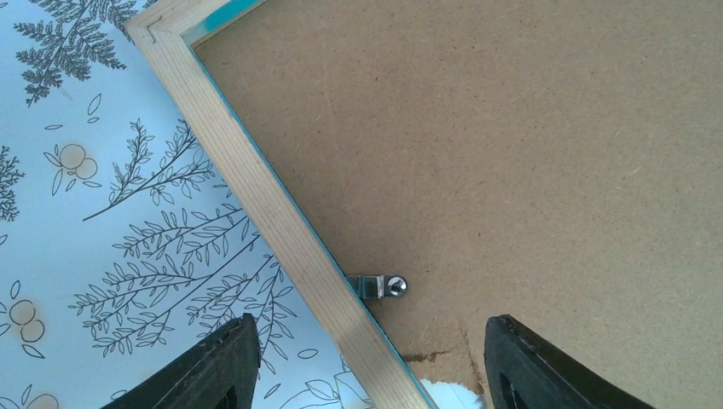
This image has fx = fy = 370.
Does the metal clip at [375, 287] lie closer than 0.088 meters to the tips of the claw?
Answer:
Yep.
